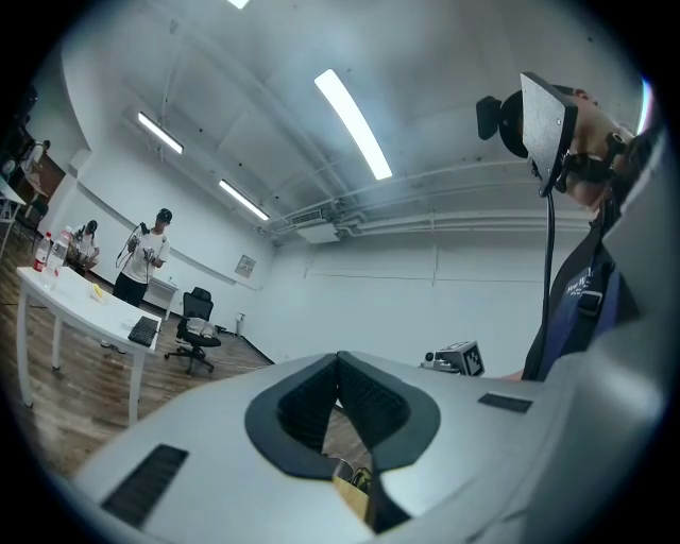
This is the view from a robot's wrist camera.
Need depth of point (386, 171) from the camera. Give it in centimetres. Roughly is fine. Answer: approx. 178 centimetres
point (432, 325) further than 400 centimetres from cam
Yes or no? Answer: no
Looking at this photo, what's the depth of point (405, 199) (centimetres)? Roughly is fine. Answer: approx. 270 centimetres
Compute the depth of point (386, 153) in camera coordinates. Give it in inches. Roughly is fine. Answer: approx. 94 inches
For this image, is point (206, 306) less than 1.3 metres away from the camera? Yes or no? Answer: no
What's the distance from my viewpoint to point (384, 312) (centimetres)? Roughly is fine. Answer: approx. 264 centimetres
